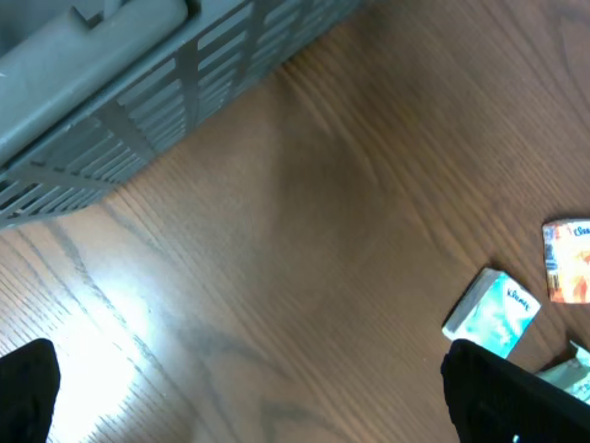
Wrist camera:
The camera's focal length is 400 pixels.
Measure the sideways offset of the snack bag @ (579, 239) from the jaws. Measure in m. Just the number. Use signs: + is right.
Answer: 0.297
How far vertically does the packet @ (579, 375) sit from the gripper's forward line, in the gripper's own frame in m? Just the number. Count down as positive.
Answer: 0.209
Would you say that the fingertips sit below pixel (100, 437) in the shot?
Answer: no
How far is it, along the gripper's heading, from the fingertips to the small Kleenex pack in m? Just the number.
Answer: 0.208
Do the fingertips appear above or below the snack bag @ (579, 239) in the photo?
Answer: below
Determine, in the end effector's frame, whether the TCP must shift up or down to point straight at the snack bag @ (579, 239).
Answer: down
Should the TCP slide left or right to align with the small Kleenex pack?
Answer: right
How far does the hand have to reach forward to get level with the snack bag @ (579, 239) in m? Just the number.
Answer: 0.241
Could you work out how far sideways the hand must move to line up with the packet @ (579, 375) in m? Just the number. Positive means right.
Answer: 0.299
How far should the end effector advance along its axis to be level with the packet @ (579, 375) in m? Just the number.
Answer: 0.189
